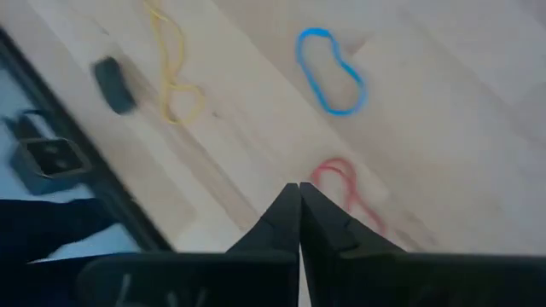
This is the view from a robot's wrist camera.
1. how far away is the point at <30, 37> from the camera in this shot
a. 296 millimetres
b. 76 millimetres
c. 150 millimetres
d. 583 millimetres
a
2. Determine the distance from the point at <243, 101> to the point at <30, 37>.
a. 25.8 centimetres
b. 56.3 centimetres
a
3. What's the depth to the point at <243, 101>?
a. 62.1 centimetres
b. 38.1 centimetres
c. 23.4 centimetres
c
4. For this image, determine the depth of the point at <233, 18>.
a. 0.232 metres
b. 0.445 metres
a
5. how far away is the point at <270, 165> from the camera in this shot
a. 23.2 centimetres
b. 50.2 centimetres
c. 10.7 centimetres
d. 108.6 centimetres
a
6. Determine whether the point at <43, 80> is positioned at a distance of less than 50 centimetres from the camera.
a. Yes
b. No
a
